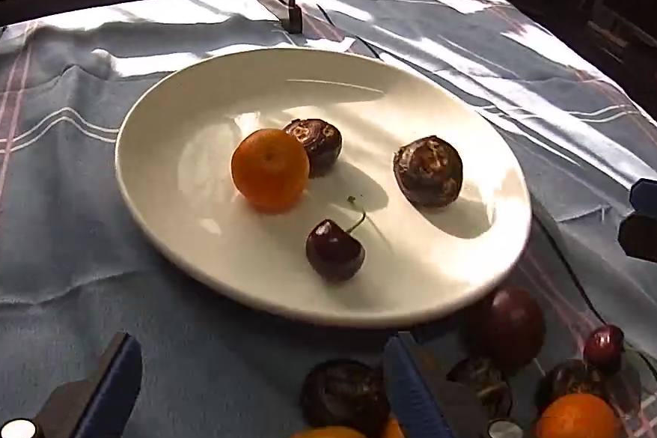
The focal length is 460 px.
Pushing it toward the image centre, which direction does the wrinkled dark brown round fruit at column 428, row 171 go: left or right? left
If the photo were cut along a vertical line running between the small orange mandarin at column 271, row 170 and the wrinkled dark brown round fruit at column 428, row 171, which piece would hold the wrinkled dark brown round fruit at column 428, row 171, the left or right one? right
